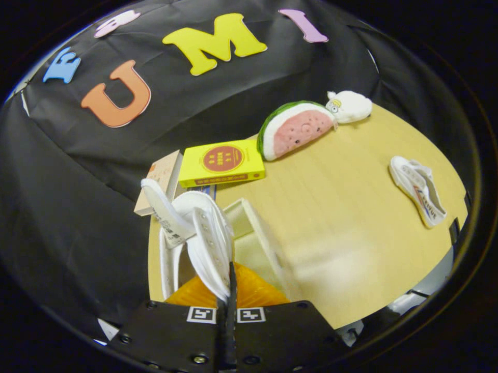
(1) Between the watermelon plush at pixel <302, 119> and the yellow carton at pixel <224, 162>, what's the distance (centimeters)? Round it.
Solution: Approx. 29 centimeters
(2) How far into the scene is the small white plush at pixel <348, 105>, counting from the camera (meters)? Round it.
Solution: Approx. 0.40 meters
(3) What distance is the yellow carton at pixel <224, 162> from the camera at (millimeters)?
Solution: Approx. 519 millimeters
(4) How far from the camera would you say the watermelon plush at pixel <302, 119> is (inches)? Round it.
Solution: Approx. 17 inches
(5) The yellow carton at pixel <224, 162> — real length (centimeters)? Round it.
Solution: Approx. 26 centimeters
